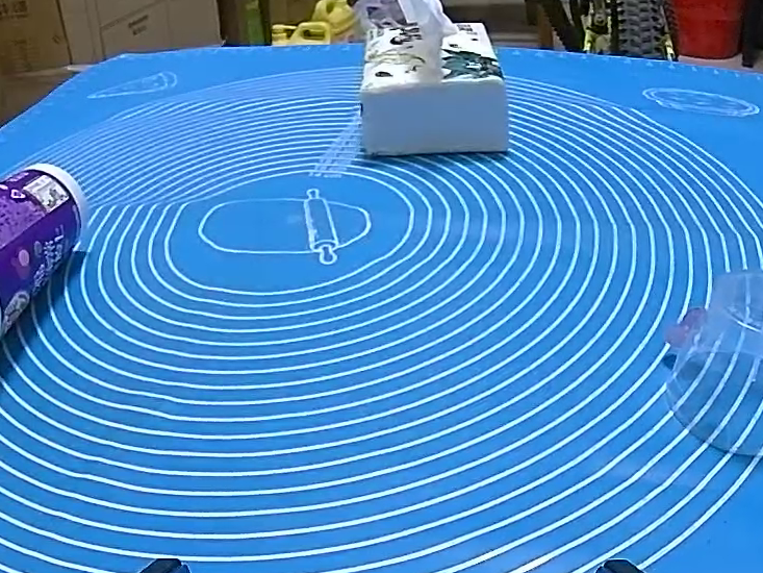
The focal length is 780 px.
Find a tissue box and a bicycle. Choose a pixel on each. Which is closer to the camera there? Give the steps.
Tissue box: pixel (408, 110), depth ≈ 44.9 cm
Bicycle: pixel (616, 6), depth ≈ 76.6 cm
Depths: 44.9 < 76.6
Answer: tissue box
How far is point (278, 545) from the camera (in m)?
0.253
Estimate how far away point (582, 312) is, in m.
0.341
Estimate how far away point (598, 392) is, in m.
0.300
